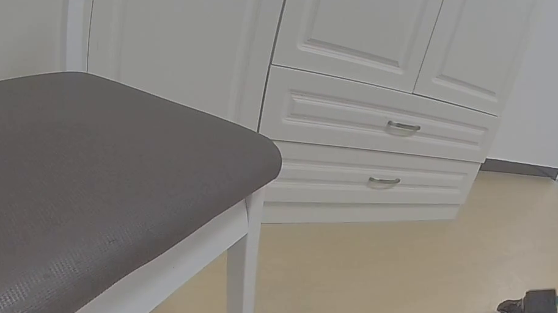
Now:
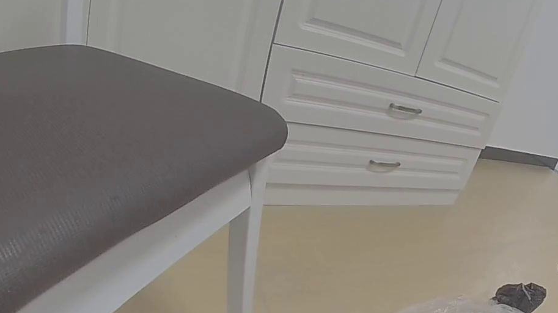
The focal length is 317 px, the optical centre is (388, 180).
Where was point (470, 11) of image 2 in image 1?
[466, 27]
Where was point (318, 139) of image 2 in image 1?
[317, 158]
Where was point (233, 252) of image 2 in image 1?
[233, 277]
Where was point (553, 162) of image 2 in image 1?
[554, 172]
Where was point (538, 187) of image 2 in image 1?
[540, 198]
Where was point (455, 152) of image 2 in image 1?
[455, 167]
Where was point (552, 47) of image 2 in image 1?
[550, 58]
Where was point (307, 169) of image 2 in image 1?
[307, 187]
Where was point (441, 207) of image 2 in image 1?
[442, 221]
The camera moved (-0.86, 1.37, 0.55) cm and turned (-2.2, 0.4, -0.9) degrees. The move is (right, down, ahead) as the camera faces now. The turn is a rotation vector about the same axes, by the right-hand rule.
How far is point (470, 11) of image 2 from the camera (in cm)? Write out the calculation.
Match in image 1: (466, 27)
Lens distortion: too large to triangulate
Depth ≈ 83.4 cm
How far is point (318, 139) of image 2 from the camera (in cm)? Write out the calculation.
Match in image 1: (317, 158)
Lens distortion: small
With the camera's turn undone = (317, 158) rotated by (2.2, -0.4, 0.9) degrees = (315, 145)
Parallax in y = 145 - 139 = 6 px, too small to triangulate
Depth ≈ 83.2 cm
